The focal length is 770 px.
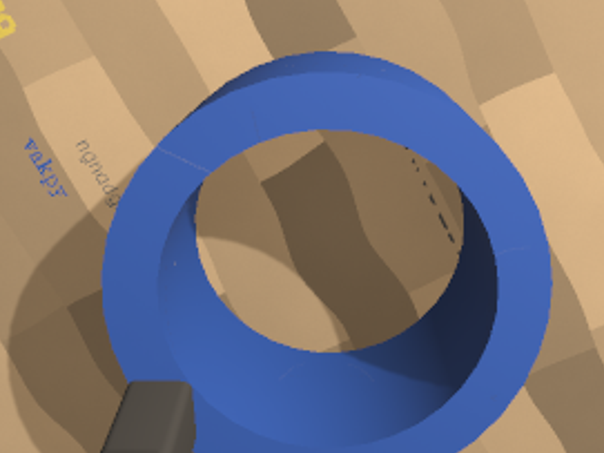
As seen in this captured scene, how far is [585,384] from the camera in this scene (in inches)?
9.11

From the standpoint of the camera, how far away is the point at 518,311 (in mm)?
173

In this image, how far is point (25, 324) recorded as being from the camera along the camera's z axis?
0.232 metres

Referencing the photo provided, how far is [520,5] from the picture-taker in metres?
0.198

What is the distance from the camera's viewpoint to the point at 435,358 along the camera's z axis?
20.1 cm
